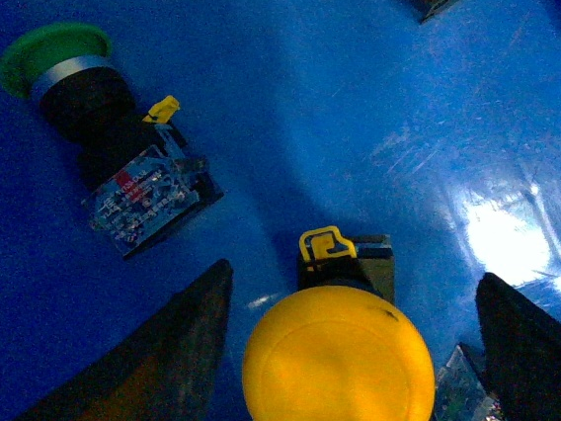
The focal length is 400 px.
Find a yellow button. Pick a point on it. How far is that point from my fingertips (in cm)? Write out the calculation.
Where the fingertips would meet: at (350, 273), depth ≈ 10.2 cm
Yellow button: at (334, 353), depth ≈ 7.3 cm
Ahead = object depth - fingertip depth = 7.3 - 10.2 = -2.9 cm
Right of the fingertips ≈ -0.5 cm
Down from the fingertips ≈ 0.9 cm
Straight-line distance = √(ahead² + right² + down²) = √((-2.9)² + (-0.5)² + 0.9²) = 3.1 cm
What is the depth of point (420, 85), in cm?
14.5
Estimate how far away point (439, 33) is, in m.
0.15
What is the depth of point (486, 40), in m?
0.14
